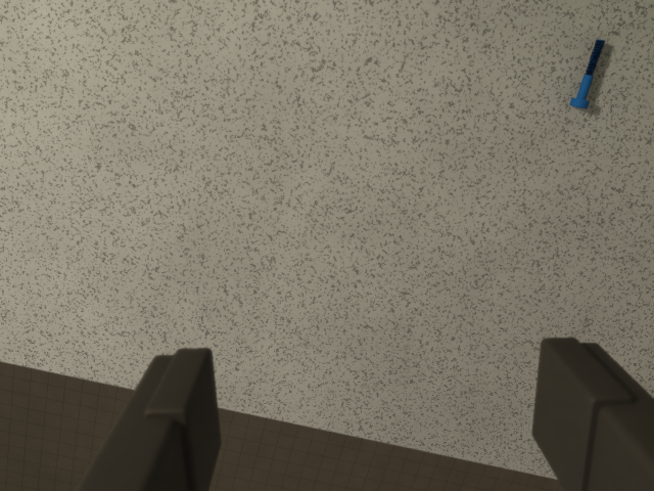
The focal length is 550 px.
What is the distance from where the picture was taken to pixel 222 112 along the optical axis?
0.246 m

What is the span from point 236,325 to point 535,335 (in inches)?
6.08

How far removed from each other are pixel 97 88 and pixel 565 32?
20.5 cm

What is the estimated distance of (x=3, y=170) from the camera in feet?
0.838

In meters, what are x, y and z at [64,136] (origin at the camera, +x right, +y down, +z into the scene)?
(-0.120, -0.050, 0.250)

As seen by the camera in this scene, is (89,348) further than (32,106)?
Yes

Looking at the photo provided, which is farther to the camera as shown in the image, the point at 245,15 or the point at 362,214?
the point at 362,214

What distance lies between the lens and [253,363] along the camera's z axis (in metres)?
0.289

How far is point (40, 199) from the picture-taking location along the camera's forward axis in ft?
0.854

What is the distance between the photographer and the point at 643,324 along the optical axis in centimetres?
28.1

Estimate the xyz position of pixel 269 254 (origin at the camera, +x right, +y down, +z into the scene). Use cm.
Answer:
(-2.8, 0.4, 26.9)

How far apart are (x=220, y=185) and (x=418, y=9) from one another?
11.7 centimetres

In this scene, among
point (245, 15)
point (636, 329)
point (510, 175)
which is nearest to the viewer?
point (245, 15)

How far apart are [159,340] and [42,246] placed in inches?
2.89

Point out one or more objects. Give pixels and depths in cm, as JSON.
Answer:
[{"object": "bolt", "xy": [588, 77], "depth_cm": 23.5}]

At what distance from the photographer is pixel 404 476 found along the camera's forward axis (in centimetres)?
146.2

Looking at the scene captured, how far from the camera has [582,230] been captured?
264 millimetres

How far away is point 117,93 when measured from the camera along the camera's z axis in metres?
0.244
